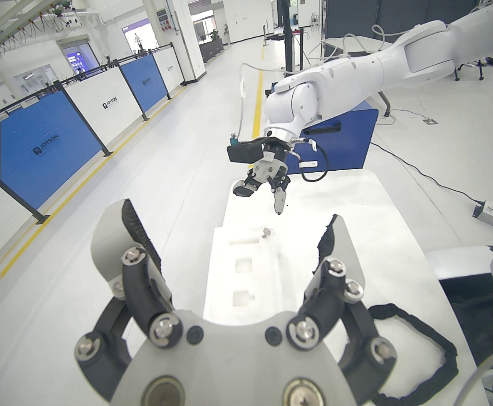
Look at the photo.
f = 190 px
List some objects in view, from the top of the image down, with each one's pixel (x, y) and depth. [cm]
- white partition panel: [306, 9], 485.4 cm
- white table: [351, 45], 197.7 cm
- white partition panel: [168, 66], 476.1 cm
- blue partition panel: [143, 75], 387.5 cm
- white partition panel: [105, 100], 302.1 cm
- blue partition panel: [347, 148], 76.8 cm
- white table: [262, 262], 52.3 cm

